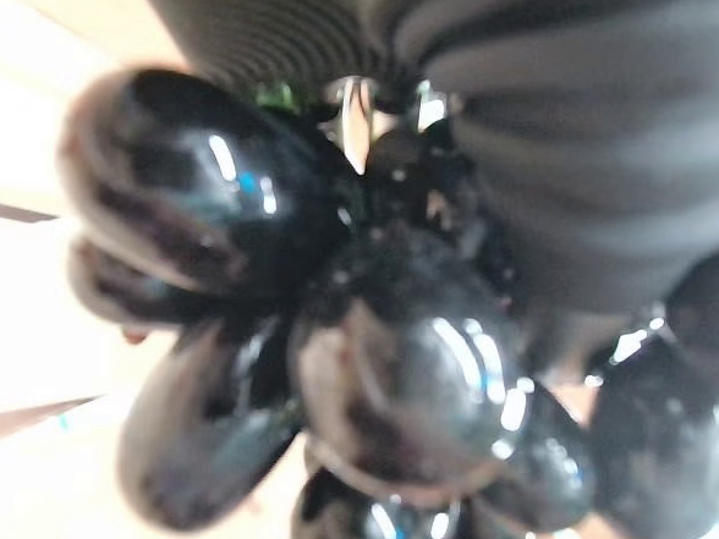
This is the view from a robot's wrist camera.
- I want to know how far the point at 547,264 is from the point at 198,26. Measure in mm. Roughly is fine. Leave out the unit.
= 78
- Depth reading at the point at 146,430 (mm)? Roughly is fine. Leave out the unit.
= 68
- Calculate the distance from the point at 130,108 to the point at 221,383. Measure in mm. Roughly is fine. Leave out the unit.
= 42
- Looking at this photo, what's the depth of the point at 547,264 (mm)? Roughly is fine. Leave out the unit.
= 63
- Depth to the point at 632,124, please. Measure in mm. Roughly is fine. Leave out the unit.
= 47
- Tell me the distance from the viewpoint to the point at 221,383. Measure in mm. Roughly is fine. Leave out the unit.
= 63
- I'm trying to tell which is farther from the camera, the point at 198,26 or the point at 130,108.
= point at 198,26
